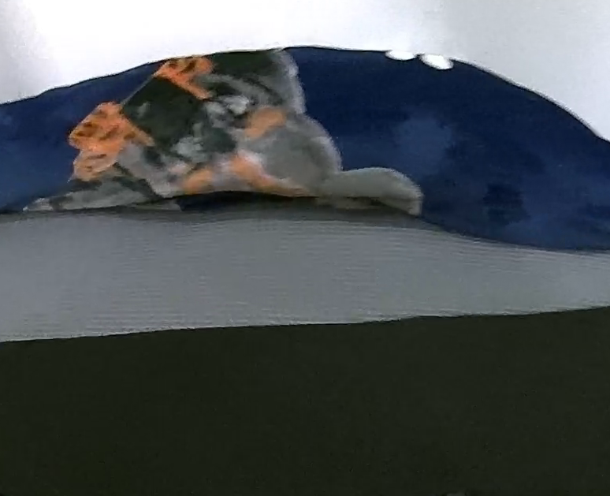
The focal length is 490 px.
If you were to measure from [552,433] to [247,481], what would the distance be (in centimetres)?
18.3

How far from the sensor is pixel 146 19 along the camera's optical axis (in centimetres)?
41.0

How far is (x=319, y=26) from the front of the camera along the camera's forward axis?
40.8 centimetres

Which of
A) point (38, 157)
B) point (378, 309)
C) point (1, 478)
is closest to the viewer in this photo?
point (1, 478)

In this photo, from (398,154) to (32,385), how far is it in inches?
12.08

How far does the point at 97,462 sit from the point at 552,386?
282 mm

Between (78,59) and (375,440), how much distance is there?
17.23 inches

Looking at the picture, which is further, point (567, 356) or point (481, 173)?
point (481, 173)

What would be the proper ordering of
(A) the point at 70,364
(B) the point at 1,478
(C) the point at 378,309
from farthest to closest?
(C) the point at 378,309 → (A) the point at 70,364 → (B) the point at 1,478

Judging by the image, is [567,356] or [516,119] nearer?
[567,356]

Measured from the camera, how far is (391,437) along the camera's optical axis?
251 mm

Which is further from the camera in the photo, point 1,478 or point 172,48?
point 172,48

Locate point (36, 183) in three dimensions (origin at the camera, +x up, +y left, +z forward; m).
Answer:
(0.071, 0.243, 0.403)

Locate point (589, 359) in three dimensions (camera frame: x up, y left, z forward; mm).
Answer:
(-64, -201, 293)

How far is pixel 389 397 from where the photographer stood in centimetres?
27.2

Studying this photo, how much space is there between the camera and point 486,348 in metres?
0.30

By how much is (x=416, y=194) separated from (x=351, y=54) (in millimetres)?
129

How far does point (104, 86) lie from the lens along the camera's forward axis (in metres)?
0.38

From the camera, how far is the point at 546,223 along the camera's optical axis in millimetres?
371

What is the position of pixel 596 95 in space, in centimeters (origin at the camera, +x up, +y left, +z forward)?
(16.4, -28.7, 40.1)

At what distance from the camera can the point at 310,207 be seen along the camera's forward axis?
1.373 ft

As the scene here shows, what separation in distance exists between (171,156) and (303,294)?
158 mm

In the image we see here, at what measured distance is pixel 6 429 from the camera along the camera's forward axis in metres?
0.24
